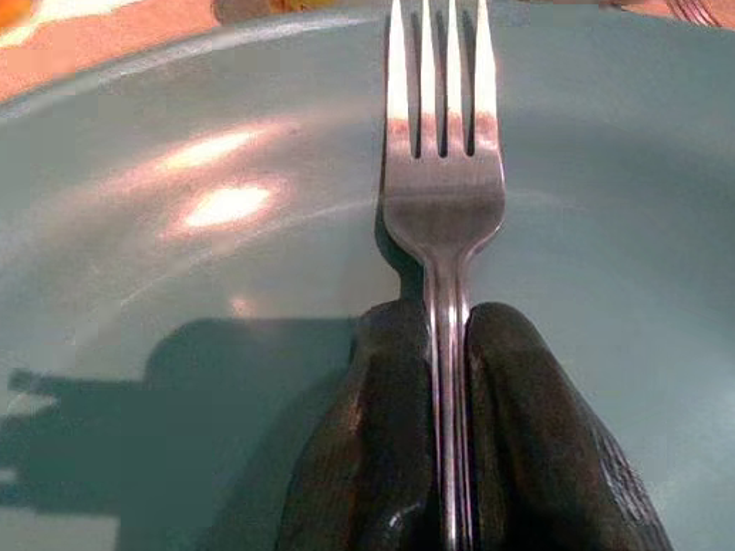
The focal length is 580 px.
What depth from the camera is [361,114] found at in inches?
4.95

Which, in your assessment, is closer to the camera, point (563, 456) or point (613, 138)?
point (563, 456)

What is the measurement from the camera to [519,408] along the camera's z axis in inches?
2.67

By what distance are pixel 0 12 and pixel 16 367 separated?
0.165 metres

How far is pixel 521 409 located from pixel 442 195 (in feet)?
0.186

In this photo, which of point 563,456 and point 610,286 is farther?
point 610,286

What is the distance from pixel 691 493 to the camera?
0.087 metres

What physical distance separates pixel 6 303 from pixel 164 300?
0.088ft

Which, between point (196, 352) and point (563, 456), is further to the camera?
point (196, 352)

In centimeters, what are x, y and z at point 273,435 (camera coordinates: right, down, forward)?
(-1.6, 2.7, 10.0)

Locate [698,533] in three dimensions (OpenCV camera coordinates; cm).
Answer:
(5.0, 3.9, 8.4)

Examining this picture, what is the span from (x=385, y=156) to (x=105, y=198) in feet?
0.187

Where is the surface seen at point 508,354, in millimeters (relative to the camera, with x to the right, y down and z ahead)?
(19, 11, 78)

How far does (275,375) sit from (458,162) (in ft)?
0.181

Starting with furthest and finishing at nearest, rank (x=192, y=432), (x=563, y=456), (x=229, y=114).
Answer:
1. (x=229, y=114)
2. (x=192, y=432)
3. (x=563, y=456)

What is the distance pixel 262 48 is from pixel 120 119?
33mm

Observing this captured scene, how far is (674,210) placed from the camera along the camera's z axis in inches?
4.35

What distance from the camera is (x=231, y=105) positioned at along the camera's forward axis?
0.409ft

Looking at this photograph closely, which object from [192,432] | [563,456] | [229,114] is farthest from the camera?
[229,114]

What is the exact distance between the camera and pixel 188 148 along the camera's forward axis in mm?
123

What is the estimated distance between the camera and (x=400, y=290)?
112mm

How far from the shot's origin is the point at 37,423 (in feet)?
0.340

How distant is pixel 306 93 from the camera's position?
0.126 metres
